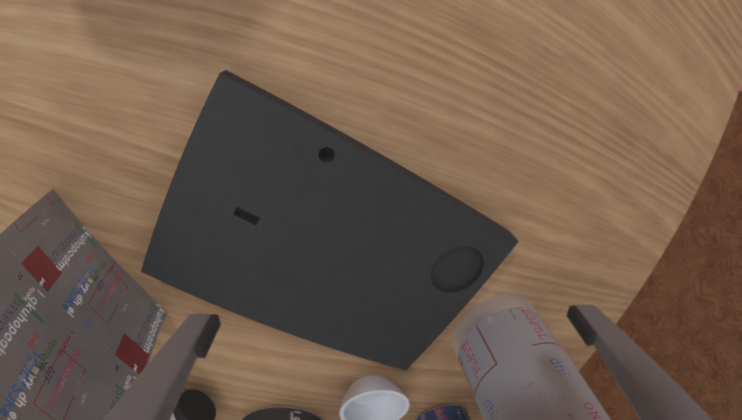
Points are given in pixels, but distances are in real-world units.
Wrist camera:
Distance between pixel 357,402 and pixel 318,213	17.3 cm
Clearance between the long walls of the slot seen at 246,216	0.5 cm
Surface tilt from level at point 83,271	90 deg
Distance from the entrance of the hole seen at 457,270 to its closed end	0.5 cm
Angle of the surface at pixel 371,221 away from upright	90 deg
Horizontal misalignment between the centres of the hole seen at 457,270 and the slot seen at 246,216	12.1 cm
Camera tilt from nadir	28 deg
